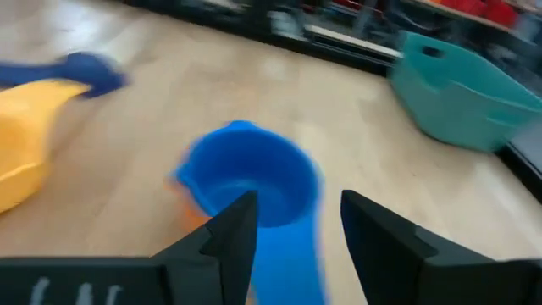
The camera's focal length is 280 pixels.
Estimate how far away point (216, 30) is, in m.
0.433
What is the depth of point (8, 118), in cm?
16.5
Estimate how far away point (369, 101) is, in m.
0.396
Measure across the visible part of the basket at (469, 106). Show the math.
Physical size ≈ 18.6 cm
Edges: (394, 67), (520, 126)
Size in the image = sqrt((520 - 394)^2 + (126 - 67)^2) = 139 px
